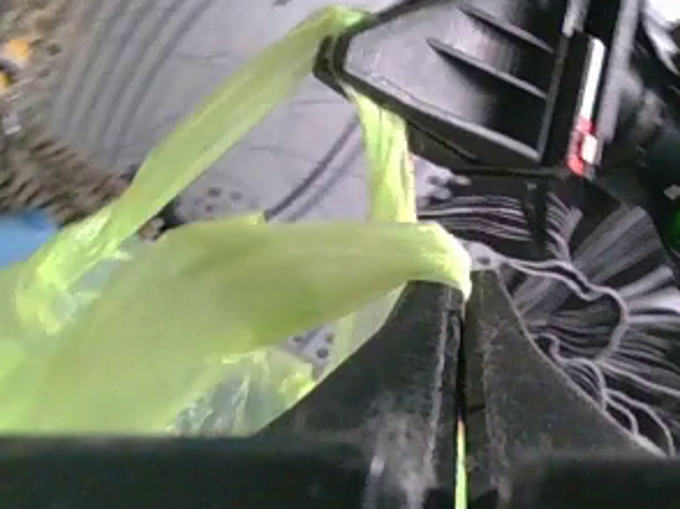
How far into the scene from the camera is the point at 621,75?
0.272 metres

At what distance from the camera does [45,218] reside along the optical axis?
719 mm

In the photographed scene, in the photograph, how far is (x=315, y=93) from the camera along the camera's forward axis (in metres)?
0.846

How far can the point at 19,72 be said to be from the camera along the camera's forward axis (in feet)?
2.968

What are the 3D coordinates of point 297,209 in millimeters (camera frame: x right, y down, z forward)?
(-40, -46, 907)

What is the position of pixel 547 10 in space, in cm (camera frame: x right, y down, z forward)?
(6.1, -7.2, 25.7)

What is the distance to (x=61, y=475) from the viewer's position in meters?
0.036

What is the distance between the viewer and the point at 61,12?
2.855 feet

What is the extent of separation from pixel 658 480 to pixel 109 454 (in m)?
0.021

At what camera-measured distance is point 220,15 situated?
0.830 metres

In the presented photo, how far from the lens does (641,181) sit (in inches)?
12.22

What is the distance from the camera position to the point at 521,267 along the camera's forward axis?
2.877 feet

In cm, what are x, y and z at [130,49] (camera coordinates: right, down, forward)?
(-19.5, -19.4, 87.0)
